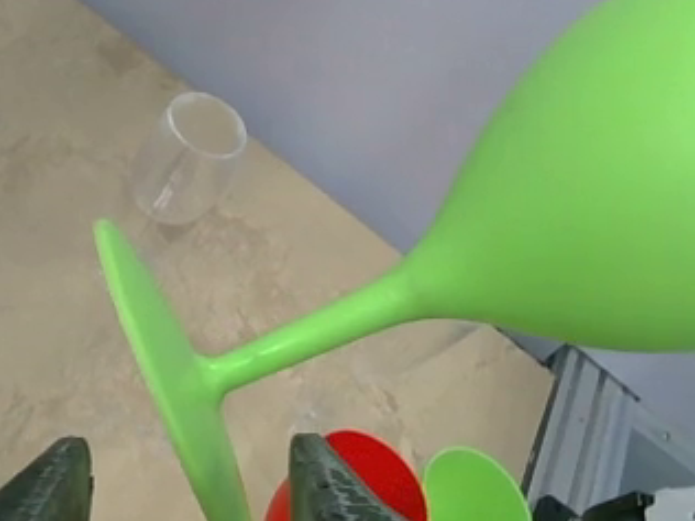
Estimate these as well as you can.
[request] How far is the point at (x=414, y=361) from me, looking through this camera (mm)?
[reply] Approximately 824 mm.
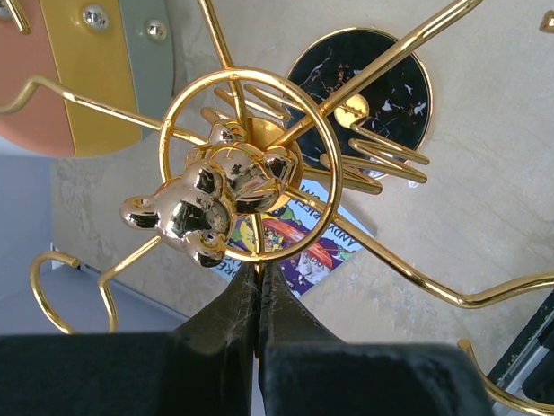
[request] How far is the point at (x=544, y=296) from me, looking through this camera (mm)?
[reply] Approximately 376 mm.
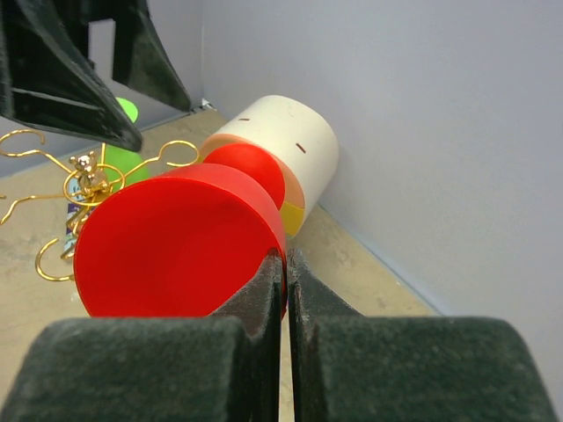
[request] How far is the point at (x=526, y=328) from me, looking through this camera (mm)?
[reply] Approximately 610 mm.
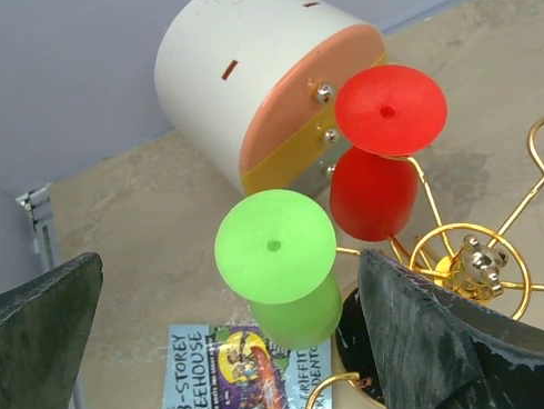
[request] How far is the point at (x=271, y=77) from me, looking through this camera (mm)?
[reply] Approximately 400 mm.
